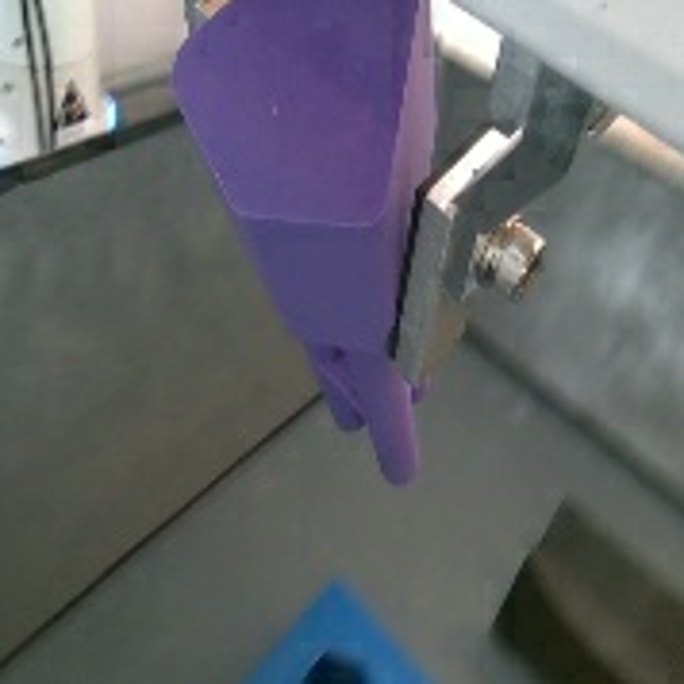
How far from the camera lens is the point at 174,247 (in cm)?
46.6

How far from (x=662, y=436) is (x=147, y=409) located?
1.527ft

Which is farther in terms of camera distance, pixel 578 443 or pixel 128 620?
pixel 578 443

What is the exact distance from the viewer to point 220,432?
480mm

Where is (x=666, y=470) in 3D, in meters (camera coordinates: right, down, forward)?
(0.297, 0.089, 0.575)

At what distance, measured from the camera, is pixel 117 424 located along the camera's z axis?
16.56 inches

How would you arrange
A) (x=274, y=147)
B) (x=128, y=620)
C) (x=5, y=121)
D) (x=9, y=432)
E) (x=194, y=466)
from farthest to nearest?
(x=5, y=121) → (x=194, y=466) → (x=128, y=620) → (x=9, y=432) → (x=274, y=147)

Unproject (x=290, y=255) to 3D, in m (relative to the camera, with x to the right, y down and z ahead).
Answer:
(-0.011, -0.013, 0.123)

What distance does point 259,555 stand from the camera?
44.9cm

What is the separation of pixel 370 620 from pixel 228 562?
0.120 m

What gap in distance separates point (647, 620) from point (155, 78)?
0.836 meters

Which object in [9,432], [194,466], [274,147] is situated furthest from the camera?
[194,466]

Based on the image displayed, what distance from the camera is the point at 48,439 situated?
1.266 feet

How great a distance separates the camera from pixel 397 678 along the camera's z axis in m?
0.359

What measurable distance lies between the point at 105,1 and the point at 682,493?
2.955ft

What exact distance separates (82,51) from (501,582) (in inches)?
20.22

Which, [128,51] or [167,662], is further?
[128,51]

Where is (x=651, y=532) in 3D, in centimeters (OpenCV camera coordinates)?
(27.0, 12.6, 54.6)

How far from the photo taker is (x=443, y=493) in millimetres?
525

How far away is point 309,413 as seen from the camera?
0.550m

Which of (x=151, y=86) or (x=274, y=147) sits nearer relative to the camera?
(x=274, y=147)

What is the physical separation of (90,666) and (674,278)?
1.883 feet

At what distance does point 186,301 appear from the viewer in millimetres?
468
